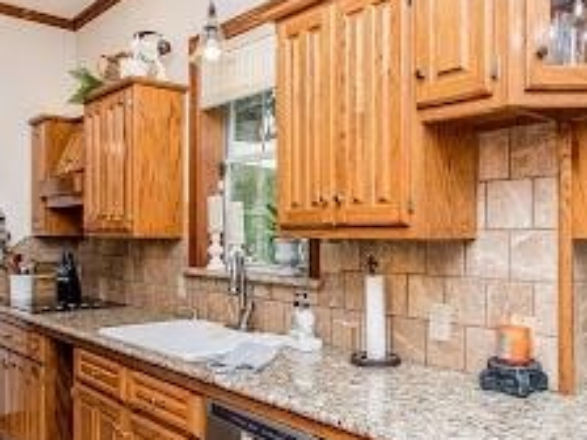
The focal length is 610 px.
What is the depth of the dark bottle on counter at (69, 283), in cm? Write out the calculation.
Opposite edges: (67, 250), (69, 308)
Real size ≈ 39.5 cm
Size in the image = √((69 - 67)² + (308 - 250)²) = 58 px
Depth = focal length · real size / size in the image = 610 · 39.5 / 58 = 415.4 cm
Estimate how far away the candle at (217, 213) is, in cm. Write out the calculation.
Opposite edges: (216, 193), (216, 233)
Real size ≈ 22.0 cm
Size in the image = 233 - 193 = 40 px
Depth = focal length · real size / size in the image = 610 · 22.0 / 40 = 335.5 cm
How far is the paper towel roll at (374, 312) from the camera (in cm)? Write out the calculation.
Opposite edges: (377, 273), (376, 360)
Real size ≈ 31.8 cm
Size in the image = √((377 - 376)² + (360 - 273)²) = 87 px
Depth = focal length · real size / size in the image = 610 · 31.8 / 87 = 223.0 cm
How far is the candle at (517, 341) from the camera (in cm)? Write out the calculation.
Opposite edges: (514, 322), (514, 365)
Real size ≈ 12.9 cm
Size in the image = 365 - 322 = 43 px
Depth = focal length · real size / size in the image = 610 · 12.9 / 43 = 183.0 cm
